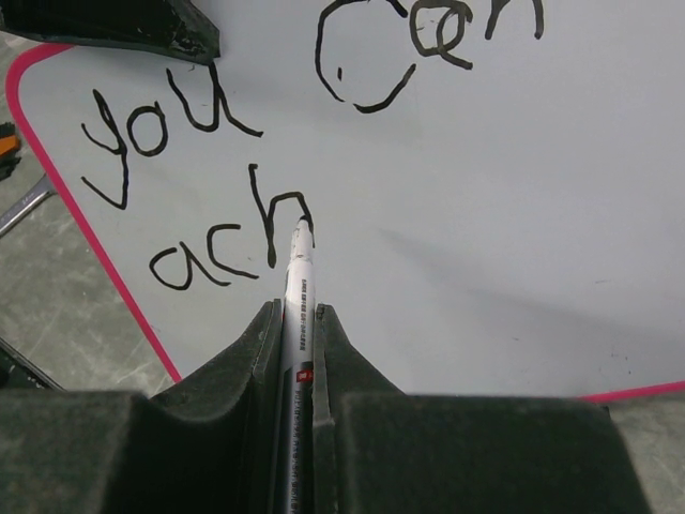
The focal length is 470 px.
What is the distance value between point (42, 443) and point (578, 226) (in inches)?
9.60

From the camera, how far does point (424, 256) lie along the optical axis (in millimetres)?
240

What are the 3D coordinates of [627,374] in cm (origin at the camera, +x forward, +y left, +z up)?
(28.0, -16.7, -6.9)

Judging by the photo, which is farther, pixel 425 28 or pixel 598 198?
pixel 598 198

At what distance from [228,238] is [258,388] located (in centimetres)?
17.1

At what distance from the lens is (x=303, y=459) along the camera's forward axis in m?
0.09

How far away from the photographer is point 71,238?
46.0 cm

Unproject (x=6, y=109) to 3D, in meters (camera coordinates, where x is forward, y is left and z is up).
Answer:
(0.545, 0.414, 0.181)

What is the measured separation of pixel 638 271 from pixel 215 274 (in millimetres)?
224

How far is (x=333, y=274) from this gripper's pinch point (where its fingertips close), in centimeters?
10.3

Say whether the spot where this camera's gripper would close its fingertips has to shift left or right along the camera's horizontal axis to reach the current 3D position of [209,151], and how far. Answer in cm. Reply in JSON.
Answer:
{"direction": "left", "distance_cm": 5.2}

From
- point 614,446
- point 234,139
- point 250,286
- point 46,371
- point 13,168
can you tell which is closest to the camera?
point 614,446

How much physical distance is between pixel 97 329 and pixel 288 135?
31.1cm

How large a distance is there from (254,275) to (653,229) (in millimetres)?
204

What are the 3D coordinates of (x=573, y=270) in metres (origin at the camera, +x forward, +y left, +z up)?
(0.246, -0.119, -0.007)

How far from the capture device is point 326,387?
8.0 cm

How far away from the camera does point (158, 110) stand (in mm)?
216

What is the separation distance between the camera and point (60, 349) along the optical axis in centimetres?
42.3

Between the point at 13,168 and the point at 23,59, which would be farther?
the point at 13,168

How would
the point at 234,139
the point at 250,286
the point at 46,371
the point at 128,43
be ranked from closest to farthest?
the point at 128,43 < the point at 234,139 < the point at 250,286 < the point at 46,371

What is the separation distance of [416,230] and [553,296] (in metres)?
0.09

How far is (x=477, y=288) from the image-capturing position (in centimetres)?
25.6

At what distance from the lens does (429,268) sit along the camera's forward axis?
243mm

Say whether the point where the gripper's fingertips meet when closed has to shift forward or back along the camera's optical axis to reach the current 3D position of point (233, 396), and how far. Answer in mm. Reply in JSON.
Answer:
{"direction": "back", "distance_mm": 75}

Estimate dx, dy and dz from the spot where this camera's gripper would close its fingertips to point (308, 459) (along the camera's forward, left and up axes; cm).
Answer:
(-5.6, -0.7, -2.2)

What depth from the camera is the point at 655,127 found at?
0.21 metres

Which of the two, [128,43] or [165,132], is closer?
[128,43]
